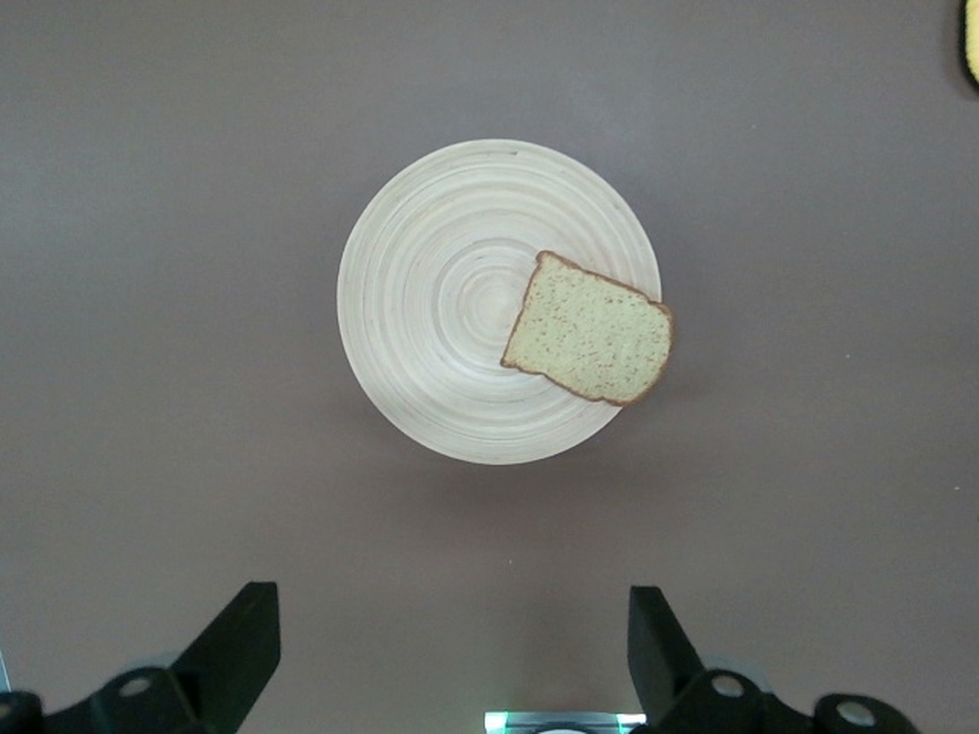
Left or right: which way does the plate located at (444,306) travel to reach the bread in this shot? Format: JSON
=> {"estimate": "right"}
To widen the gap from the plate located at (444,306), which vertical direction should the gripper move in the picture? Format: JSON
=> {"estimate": "down"}
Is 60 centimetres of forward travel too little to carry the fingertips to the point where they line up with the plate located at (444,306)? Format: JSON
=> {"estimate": false}
